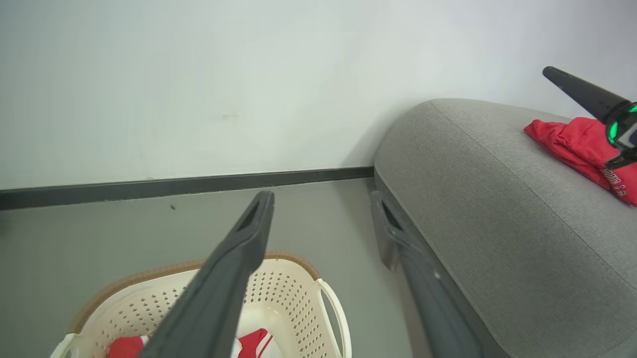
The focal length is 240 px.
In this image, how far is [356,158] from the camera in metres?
0.70

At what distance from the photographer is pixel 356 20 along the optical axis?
41.5 centimetres

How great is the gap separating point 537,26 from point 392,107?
1.350ft

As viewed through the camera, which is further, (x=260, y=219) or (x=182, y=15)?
(x=182, y=15)

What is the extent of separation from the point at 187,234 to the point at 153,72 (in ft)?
1.00

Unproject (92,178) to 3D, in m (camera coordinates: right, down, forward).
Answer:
(-0.440, -0.026, 0.442)

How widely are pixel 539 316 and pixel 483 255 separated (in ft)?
0.37

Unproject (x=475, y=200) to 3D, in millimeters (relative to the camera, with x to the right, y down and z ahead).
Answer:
(279, 16, 431)

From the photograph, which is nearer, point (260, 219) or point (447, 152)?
point (260, 219)

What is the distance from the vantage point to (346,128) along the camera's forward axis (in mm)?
599

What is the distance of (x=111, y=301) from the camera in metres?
0.27

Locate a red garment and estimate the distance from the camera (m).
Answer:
(573, 144), 0.406 m

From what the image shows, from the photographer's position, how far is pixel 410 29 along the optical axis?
0.46 meters

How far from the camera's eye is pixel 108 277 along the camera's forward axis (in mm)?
395

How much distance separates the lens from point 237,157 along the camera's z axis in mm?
539

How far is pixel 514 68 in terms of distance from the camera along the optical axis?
25.70 inches

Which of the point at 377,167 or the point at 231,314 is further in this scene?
the point at 377,167

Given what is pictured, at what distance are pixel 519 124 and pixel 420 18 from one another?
31.0cm
